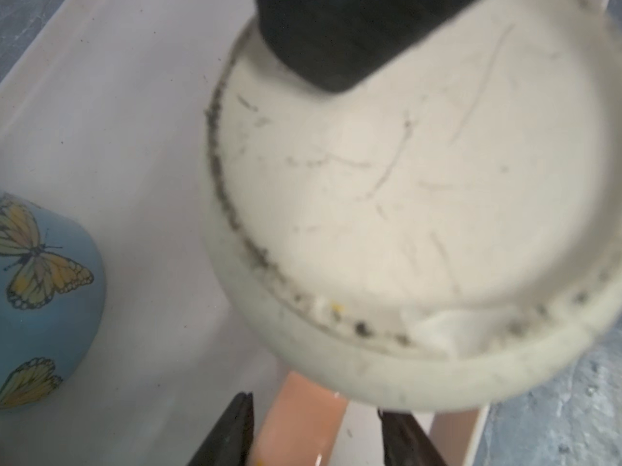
measured fingertip distance to the tray near (85, 135) = 17.5 cm
the speckled white mug near (432, 219) left or right of hand = right
Aim at the speckled white mug near (432, 219) image vertical direction = up
